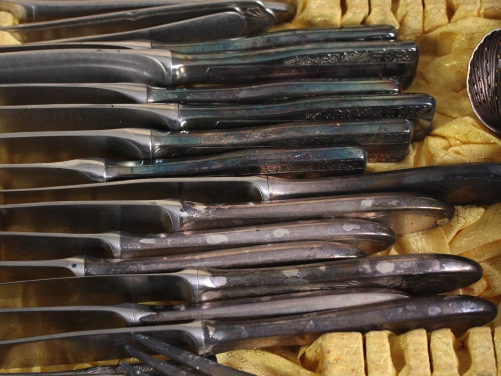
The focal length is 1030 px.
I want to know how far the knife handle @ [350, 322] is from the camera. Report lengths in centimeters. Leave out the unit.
34.4
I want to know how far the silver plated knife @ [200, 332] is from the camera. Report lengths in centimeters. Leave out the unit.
34.0
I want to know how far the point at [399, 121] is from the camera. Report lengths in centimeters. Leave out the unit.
38.2
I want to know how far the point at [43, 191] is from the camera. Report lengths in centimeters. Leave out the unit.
37.5
